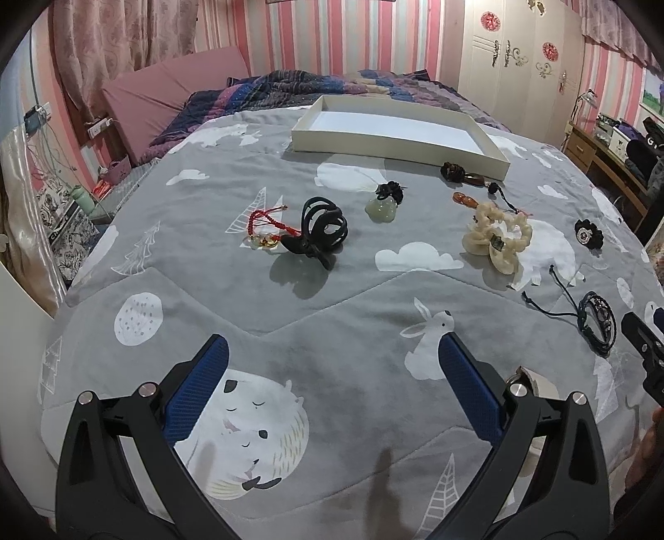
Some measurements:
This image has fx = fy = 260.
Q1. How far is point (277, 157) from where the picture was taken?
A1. Point (277, 157) sits about 341 millimetres away.

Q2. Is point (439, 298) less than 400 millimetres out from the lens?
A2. yep

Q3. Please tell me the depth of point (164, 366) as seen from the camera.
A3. It's 152 millimetres away.

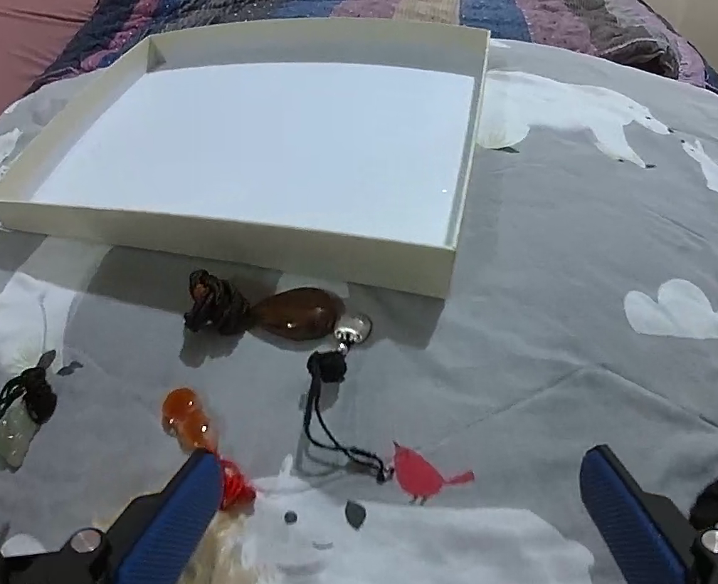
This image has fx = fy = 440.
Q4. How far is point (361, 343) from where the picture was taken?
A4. Point (361, 343) sits about 182 millimetres away.

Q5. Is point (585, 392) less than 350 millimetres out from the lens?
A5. yep

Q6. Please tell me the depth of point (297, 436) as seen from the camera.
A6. It's 161 millimetres away.

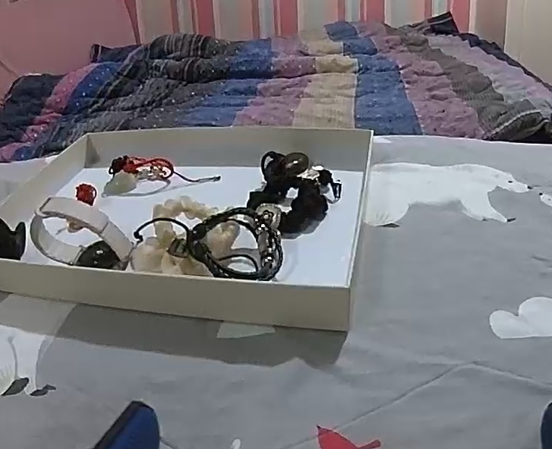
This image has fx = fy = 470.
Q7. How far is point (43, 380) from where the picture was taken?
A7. Point (43, 380) sits about 253 millimetres away.

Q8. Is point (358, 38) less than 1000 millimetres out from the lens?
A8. nope

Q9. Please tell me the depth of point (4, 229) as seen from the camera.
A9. It's 342 millimetres away.

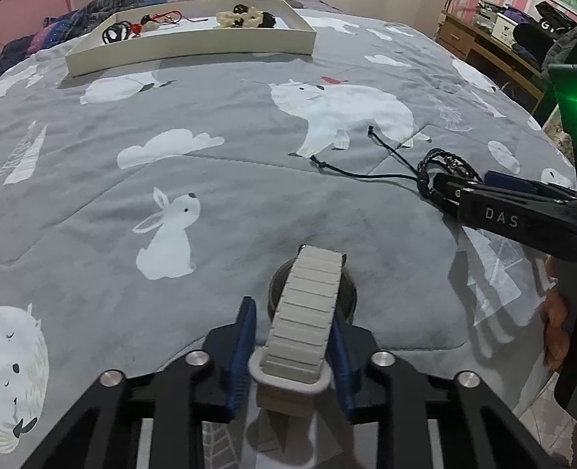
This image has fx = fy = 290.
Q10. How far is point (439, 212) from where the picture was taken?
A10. Point (439, 212) sits about 191 millimetres away.

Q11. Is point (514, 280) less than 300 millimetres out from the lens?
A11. yep

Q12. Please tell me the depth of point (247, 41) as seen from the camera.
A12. It's 293 millimetres away.

